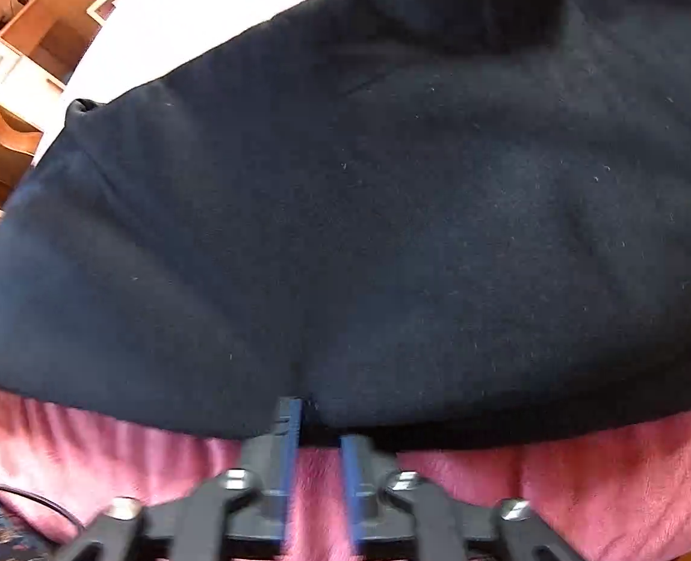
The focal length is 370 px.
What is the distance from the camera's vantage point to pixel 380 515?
72mm

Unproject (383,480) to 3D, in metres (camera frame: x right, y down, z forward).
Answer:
(0.010, 0.048, 0.080)

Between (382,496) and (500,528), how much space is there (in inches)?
1.16

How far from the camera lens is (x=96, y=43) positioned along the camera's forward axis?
1.462 ft

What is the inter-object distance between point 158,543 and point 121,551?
12mm

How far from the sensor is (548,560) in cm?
5.1

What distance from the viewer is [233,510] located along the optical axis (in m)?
0.068

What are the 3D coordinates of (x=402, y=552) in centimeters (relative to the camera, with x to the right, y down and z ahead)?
(1.4, 6.0, 6.5)

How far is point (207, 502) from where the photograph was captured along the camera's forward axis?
0.065 m

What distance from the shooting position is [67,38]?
1354 mm

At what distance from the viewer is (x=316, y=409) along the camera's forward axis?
113mm

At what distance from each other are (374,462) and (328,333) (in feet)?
0.152

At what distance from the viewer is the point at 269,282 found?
136 millimetres

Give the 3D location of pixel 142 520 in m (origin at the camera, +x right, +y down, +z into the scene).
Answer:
(-0.044, 0.052, 0.060)

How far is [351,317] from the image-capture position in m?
0.121
